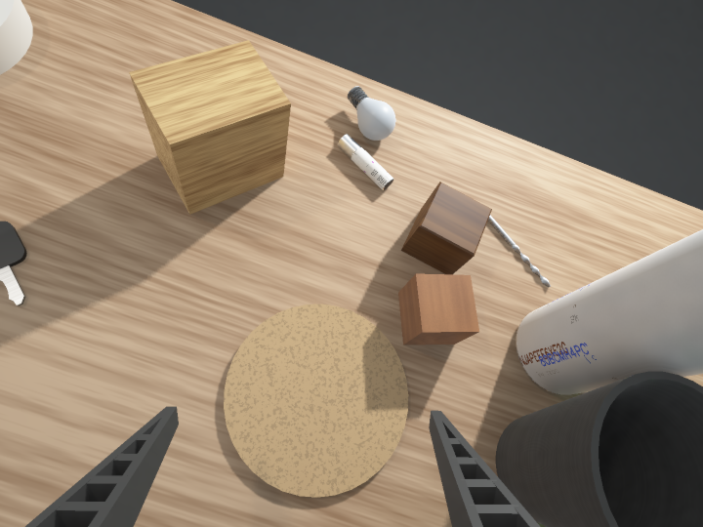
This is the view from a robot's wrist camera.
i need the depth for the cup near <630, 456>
8.6 inches.
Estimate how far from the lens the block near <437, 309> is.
9.1 inches.
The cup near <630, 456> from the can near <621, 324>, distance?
3.1 inches.
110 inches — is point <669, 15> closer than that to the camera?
Yes.
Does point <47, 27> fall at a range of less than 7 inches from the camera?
No.
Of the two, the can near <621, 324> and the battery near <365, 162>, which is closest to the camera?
The can.
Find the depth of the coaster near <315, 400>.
9.0 inches.
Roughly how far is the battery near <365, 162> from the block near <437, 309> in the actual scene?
4.4 inches.
